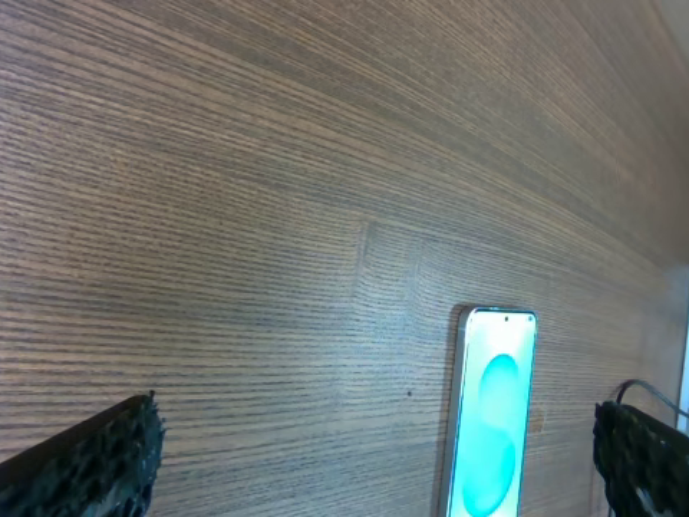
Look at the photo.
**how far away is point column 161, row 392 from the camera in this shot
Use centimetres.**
15.6 centimetres

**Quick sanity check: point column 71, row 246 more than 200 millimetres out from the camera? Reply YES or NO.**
NO

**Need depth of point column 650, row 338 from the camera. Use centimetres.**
44.0 centimetres

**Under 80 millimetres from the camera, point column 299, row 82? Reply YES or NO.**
NO

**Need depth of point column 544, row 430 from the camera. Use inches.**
12.3 inches

